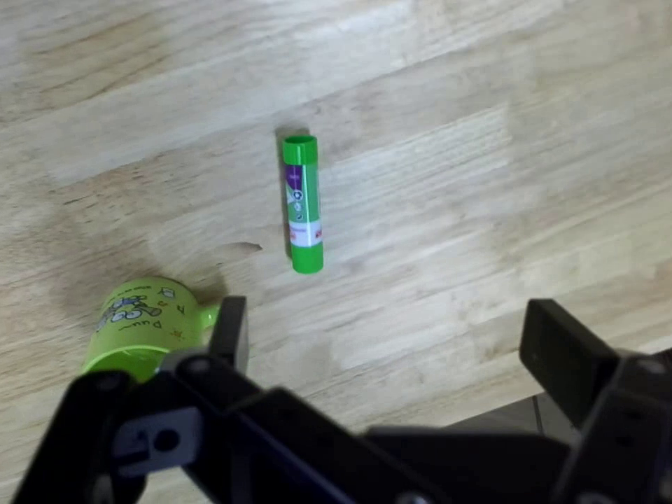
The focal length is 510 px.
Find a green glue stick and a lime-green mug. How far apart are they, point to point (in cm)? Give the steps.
Green glue stick: pixel (299, 145), depth: about 36.2 cm
Lime-green mug: pixel (153, 317), depth: about 36.3 cm
Difference in the image plane: about 15.9 cm
Depth difference = 36.3 - 36.2 = 0.1 cm
Distance = sqrt(difference in the image plane^2 + depth difference^2) = sqrt(15.9^2 + 0.1^2) = 15.9 cm
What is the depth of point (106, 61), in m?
0.343
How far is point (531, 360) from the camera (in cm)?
15.5
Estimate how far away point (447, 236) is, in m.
0.443
